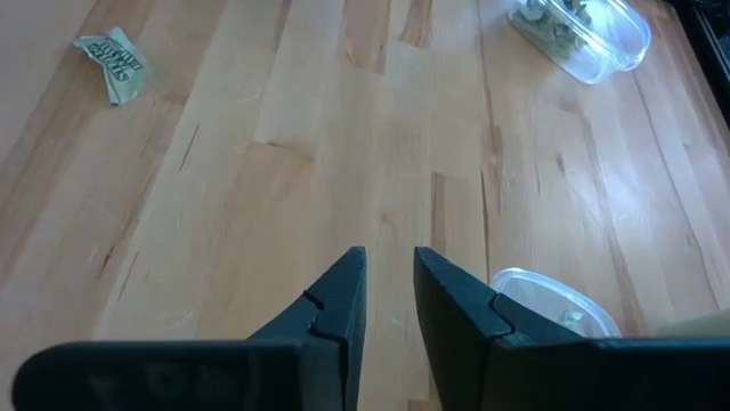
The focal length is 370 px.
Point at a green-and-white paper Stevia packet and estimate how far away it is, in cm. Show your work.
Position in the image: (110, 49)
Endpoints: (99, 35), (137, 95)
Apparent size = sqrt((137 - 99)**2 + (95 - 35)**2) = 71 px
Actual size ~ 4.7 cm
Depth = focal length * actual size / apparent size = 370 * 4.7 / 71 = 24.5 cm
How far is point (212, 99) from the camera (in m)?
0.249
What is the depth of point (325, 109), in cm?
27.5
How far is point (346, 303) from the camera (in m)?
0.072
